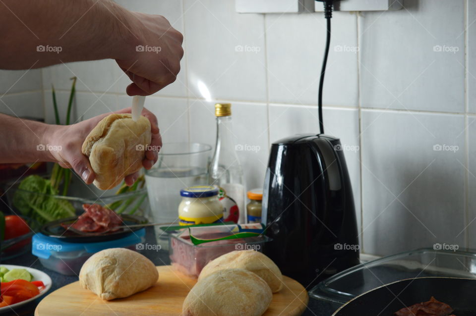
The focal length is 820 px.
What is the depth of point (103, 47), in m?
1.005
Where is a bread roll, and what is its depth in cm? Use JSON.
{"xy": [249, 265], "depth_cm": 117.8}
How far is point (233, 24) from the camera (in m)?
1.439
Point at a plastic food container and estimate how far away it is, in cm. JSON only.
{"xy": [76, 251], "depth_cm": 135.2}
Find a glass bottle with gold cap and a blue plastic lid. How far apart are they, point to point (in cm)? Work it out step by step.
Glass bottle with gold cap: at (227, 160), depth ≈ 143.2 cm
Blue plastic lid: at (62, 246), depth ≈ 134.9 cm
Offset in the image plane ≈ 30.4 cm
Depth offset = 143.2 - 134.9 = 8.3 cm
Distance = √(offset in the image plane² + depth offset²) = √(30.4² + 8.3²) = 31.5 cm
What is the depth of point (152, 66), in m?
1.050
